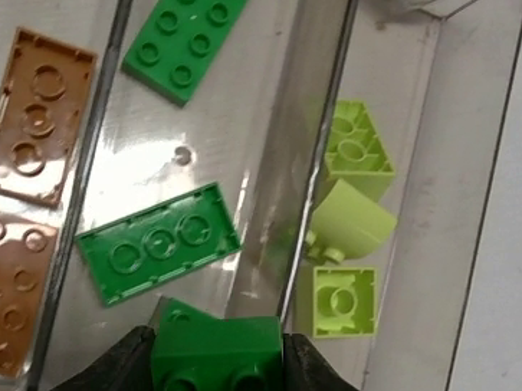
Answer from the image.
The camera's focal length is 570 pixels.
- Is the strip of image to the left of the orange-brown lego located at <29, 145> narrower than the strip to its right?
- yes
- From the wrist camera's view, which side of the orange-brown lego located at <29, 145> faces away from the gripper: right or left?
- left
